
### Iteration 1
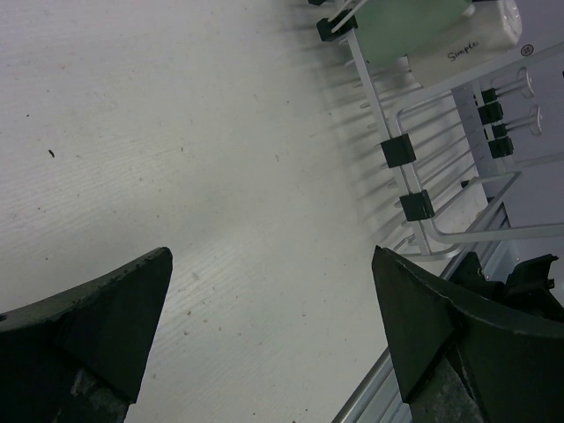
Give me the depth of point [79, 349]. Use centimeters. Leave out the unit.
8.3
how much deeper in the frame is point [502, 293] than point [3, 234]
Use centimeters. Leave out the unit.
24.5
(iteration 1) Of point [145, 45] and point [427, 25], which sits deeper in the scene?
point [427, 25]

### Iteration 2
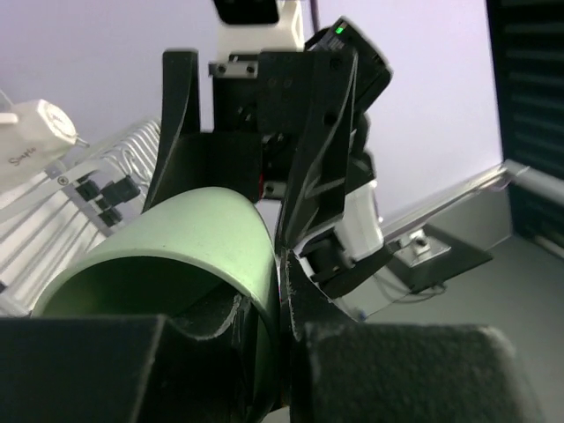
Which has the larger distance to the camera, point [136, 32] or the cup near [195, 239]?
point [136, 32]

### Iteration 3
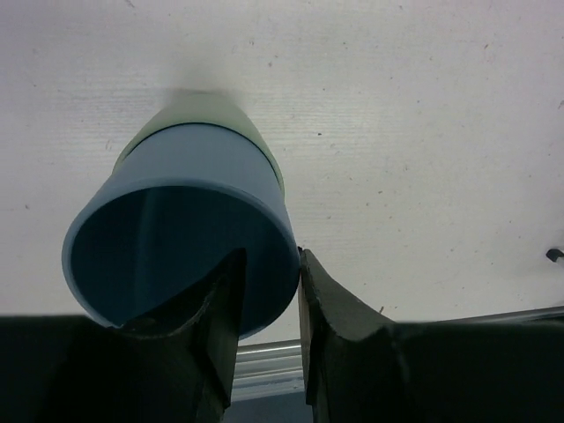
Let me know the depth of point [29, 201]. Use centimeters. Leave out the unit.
24.8
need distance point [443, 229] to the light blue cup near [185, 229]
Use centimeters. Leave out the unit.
26.6
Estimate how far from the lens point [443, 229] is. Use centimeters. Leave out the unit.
34.6
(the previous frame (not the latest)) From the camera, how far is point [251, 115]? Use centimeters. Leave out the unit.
23.2

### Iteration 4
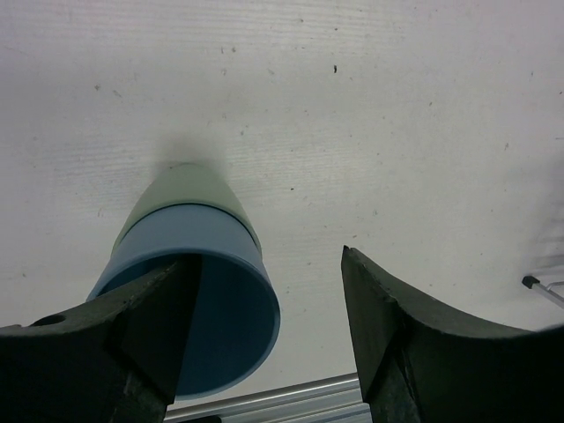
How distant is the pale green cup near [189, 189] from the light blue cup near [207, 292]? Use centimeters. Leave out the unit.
6.1
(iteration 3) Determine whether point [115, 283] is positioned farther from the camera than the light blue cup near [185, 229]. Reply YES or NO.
NO.

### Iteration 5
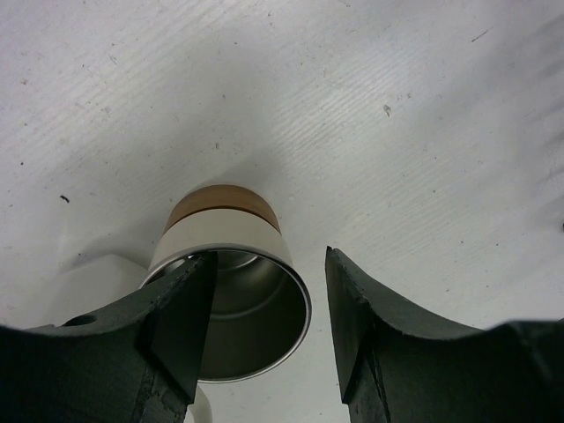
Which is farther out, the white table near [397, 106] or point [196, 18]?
white table near [397, 106]
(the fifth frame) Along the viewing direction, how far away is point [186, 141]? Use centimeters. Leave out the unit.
19.2
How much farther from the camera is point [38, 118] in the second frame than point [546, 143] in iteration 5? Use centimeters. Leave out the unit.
17.0
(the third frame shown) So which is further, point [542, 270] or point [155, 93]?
point [542, 270]
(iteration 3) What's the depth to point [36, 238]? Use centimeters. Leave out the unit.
26.4
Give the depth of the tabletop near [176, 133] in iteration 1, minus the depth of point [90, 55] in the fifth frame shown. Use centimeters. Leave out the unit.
12.0
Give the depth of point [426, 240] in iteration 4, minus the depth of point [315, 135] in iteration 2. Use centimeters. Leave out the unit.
17.0
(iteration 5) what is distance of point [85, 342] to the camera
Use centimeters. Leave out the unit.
5.1
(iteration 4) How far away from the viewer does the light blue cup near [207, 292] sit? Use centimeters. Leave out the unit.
20.1
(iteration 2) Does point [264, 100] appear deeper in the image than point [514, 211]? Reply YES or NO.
NO.
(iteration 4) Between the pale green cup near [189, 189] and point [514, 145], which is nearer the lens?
pale green cup near [189, 189]
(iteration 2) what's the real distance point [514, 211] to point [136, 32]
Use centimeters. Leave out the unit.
320.0
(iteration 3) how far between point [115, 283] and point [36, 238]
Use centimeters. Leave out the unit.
17.7
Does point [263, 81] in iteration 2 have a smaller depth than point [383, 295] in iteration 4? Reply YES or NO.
NO.
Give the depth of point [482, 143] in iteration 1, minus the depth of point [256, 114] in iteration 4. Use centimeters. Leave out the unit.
31.8
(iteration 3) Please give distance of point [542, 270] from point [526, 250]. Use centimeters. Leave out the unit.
5.5
